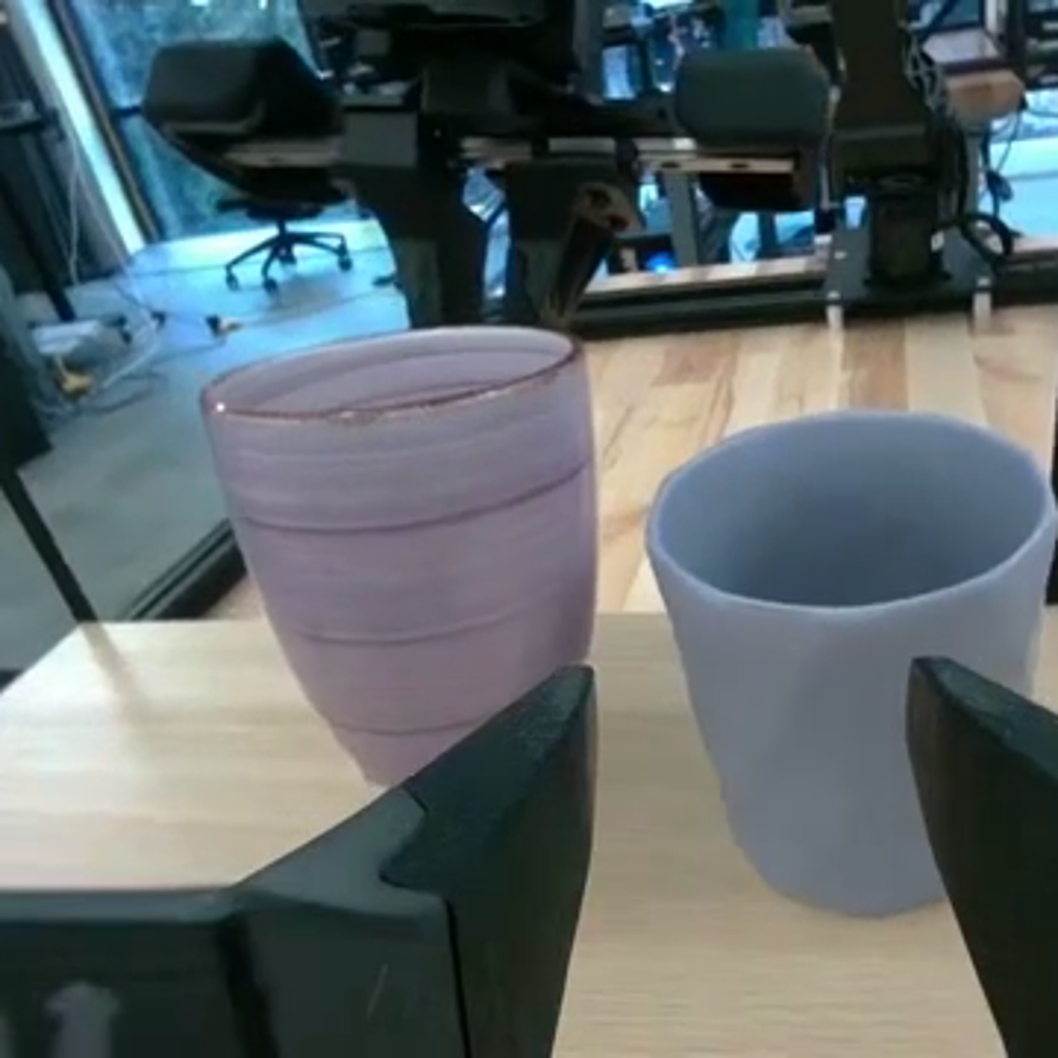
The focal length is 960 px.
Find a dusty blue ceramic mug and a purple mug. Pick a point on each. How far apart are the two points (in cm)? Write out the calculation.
Dusty blue ceramic mug: pixel (856, 527), depth ≈ 25.3 cm
Purple mug: pixel (404, 439), depth ≈ 18.8 cm
Gap across the image ≈ 10.4 cm
Depth gap = 25.3 − 18.8 = 6.5 cm
Straight-line distance = √(gap across the image² + depth gap²) = √(10.4² + 6.5²) = 12.3 cm
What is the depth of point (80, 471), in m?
3.092
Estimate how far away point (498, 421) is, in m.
0.198
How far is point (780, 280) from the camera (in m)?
0.808
